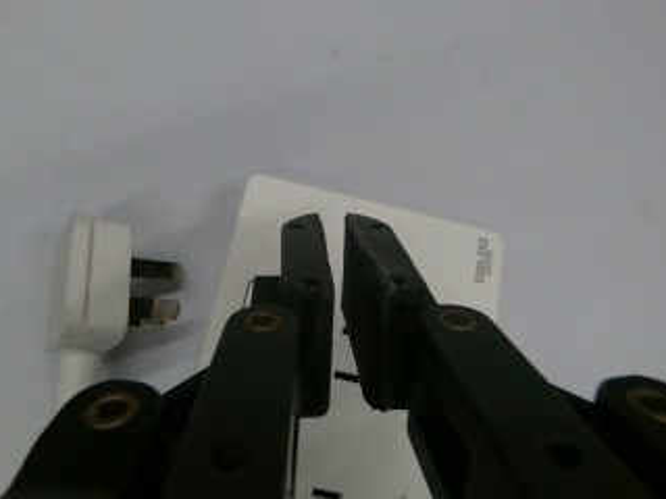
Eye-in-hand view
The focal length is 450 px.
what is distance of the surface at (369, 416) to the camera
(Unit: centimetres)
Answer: It's about 12.7 cm away.
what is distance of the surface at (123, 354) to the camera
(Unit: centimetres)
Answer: It's about 14.1 cm away.
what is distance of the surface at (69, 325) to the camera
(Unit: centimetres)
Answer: It's about 10.8 cm away.
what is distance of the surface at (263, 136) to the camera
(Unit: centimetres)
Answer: It's about 16.9 cm away.
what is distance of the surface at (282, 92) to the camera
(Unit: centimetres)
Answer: It's about 17.6 cm away.
